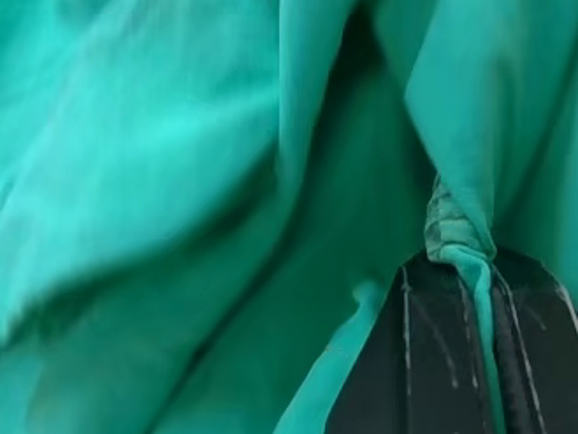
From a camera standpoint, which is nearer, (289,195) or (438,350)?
(438,350)

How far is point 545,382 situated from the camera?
6.3 cm

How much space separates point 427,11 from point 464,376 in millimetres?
48

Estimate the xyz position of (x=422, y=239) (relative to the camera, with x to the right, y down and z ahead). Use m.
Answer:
(0.020, 0.003, 0.100)

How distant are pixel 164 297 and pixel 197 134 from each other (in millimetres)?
24

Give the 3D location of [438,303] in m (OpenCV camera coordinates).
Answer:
(0.016, 0.009, 0.073)

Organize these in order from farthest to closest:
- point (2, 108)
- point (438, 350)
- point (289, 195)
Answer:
point (2, 108)
point (289, 195)
point (438, 350)

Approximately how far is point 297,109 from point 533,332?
0.129ft

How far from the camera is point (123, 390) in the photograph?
4.30 inches

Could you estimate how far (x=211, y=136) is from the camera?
0.087m

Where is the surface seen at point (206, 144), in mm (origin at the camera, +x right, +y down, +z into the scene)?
(-10, -9, 87)

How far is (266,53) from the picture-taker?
0.305 ft

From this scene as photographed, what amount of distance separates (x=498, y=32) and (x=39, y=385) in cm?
8.9

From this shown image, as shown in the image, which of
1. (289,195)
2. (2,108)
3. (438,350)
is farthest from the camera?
(2,108)

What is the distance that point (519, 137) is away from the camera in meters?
0.089

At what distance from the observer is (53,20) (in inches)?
5.87

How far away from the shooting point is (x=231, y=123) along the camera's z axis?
8.8 centimetres

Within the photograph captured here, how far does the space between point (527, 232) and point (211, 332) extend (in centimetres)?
4.8

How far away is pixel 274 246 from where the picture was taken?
3.92 inches

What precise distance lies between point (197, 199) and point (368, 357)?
1.17 inches

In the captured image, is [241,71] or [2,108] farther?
[2,108]

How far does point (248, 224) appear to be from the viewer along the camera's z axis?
0.094 m

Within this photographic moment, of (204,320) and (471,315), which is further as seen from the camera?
(204,320)
